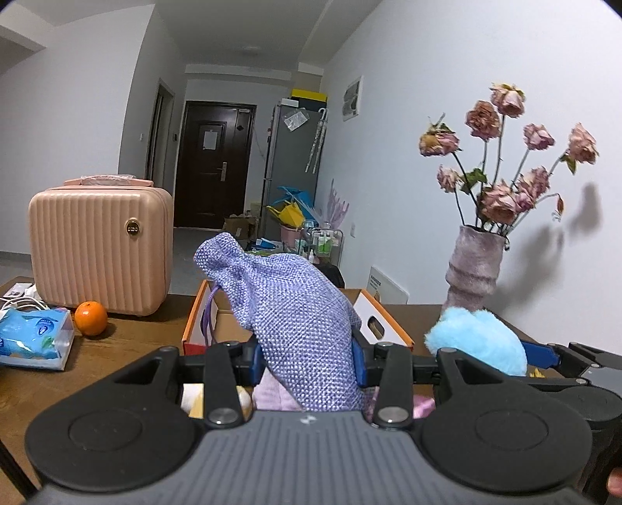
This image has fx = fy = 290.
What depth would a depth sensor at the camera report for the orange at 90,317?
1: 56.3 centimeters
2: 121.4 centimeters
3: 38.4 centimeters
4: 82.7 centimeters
3: 38.4 centimeters
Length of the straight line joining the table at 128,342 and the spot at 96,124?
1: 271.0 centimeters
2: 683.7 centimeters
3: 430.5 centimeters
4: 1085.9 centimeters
1: 271.0 centimeters
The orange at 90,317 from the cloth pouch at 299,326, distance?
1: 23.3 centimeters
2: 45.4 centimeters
2: 45.4 centimeters
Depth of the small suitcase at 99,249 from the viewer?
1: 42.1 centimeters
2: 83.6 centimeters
1: 42.1 centimeters
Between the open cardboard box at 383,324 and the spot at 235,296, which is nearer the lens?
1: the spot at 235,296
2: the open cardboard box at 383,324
1: the spot at 235,296
